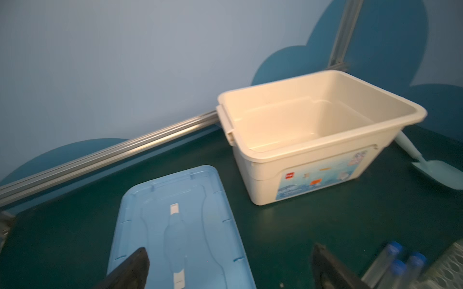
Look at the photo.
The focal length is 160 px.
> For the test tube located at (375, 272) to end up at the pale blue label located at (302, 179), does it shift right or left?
Left
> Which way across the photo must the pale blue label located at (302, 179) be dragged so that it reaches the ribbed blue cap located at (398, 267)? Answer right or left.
Right
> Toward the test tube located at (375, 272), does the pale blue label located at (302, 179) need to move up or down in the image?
Down
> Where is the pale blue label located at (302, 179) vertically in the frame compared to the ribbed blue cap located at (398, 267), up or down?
Up
